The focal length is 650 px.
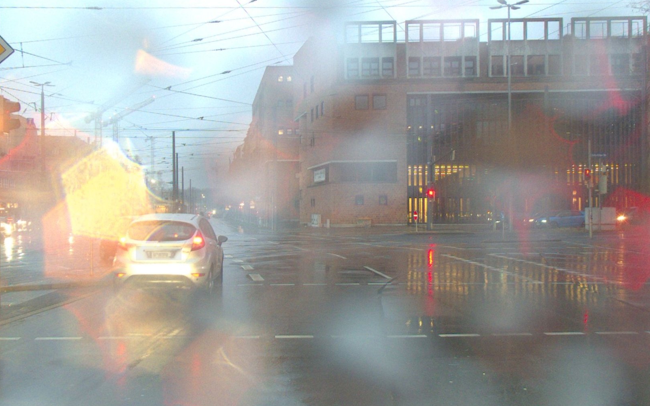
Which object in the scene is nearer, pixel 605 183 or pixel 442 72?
pixel 605 183

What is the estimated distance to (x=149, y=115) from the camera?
11.1 m

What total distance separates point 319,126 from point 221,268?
204 feet

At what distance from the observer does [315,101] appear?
7412 cm

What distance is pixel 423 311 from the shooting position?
9.81m

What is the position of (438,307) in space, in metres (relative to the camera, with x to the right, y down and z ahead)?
(1.84, 1.60, 10.48)

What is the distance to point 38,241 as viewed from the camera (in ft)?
34.9

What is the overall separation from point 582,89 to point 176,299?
63.1 metres

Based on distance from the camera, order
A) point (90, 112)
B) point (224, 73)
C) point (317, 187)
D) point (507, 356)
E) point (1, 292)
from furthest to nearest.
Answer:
point (317, 187), point (507, 356), point (224, 73), point (1, 292), point (90, 112)

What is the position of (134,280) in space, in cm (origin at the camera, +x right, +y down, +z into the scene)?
(-309, 120, 1062)

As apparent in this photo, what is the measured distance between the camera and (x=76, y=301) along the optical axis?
10958mm

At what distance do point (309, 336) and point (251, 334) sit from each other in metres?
0.74

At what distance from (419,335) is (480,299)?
116ft

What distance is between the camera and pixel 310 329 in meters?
8.35

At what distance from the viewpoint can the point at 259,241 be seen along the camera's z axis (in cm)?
7914

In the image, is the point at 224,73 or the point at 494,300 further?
the point at 494,300

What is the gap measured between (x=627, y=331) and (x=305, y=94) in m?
72.4

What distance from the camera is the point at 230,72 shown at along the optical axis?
69.5 ft

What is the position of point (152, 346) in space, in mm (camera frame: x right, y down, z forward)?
(-2794, 2216, 10581)

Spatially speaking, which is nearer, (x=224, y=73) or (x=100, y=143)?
(x=100, y=143)

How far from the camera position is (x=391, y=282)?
1390cm

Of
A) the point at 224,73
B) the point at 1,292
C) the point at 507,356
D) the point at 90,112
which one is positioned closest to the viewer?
the point at 90,112

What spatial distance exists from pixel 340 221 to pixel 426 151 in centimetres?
1109
